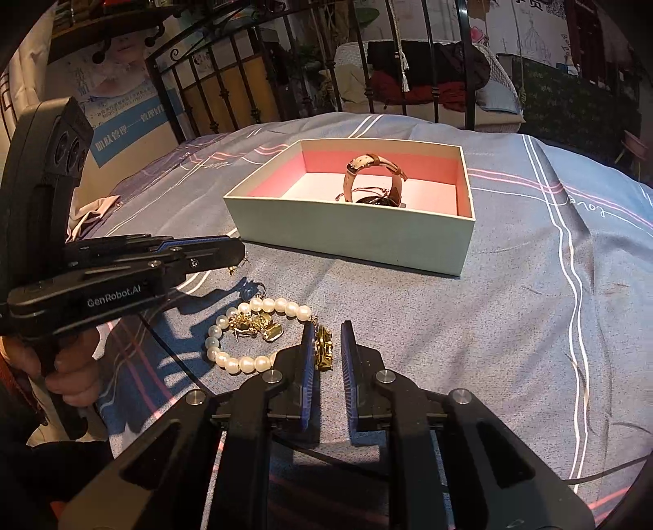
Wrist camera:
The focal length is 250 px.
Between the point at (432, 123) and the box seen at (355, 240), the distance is 41.0cm.
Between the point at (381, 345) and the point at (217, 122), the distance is 112.7cm.
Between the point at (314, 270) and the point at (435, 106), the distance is 80.0cm.
